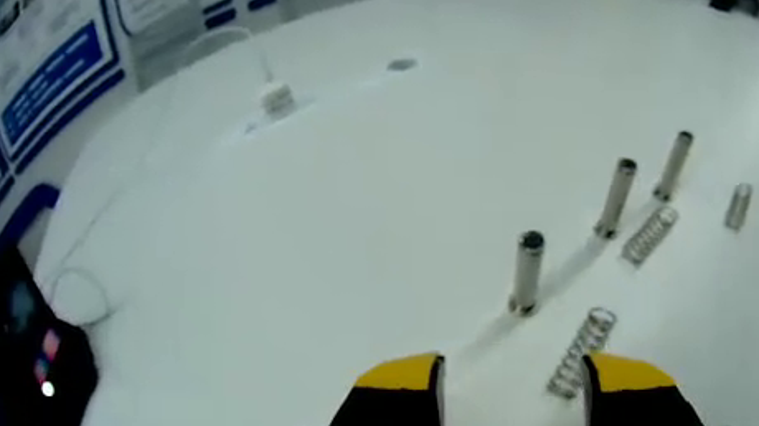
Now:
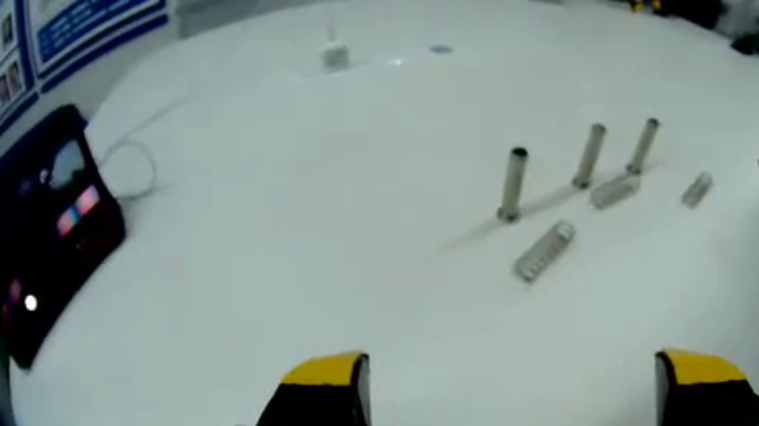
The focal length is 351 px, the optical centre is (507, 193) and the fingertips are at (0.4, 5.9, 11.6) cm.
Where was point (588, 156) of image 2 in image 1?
[614, 201]
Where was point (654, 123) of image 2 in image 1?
[686, 136]
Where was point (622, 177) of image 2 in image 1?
[656, 213]
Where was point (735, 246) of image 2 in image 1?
out of view
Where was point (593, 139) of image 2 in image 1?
[619, 181]
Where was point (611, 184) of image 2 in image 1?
[645, 229]
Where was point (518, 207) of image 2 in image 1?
[536, 297]
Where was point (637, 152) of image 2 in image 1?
[666, 174]
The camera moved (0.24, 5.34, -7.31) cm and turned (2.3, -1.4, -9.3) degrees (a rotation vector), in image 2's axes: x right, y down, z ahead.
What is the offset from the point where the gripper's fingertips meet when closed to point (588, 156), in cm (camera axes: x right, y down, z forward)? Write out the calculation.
In image 1: (614, 201)
Lens distortion: small
With the camera's turn undone = (614, 201) rotated by (-2.3, 1.4, 9.3) degrees = (620, 233)
Parallax in y = 233 − 156 = 77 px
Pixels from centre = 233 − 193 = 40 px
Depth = (focal length × move down − pixels from centre × move ahead) ÷ parallax = (351 × 5.34 − 40 × (-7.31)) ÷ 77 = (1874.34 − (-292.4)) ÷ 77 = 2166.74 ÷ 77 = 28.1 cm
Right of the camera = (x − centre x) × depth ÷ focal length = (588 − 507) × 28.1 ÷ 351 = 6.5 cm
Down from the camera = (y − centre y) × depth ÷ focal length = (156 − 193) × 28.1 ÷ 351 = -3.0 cm
Offset = (right, down, depth) − fingertips = (6.5, -3.0, 28.1) − (0.4, 5.9, 11.6) = (6.1, -8.9, 16.5) cm
Is that point where the fingertips would close? no
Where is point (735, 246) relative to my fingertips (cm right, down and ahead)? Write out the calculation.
In image 1: out of view, so can't triangulate
Depth ≈ 26.6 cm
Right of the camera ≈ 20.5 cm
Down from the camera ≈ 4.8 cm
Offset = (right, down, depth) − fingertips = (20.5, 4.8, 26.6) − (0.4, 5.9, 11.6) = (20.1, -1.1, 15.0) cm
Is that point where the fingertips would close? no
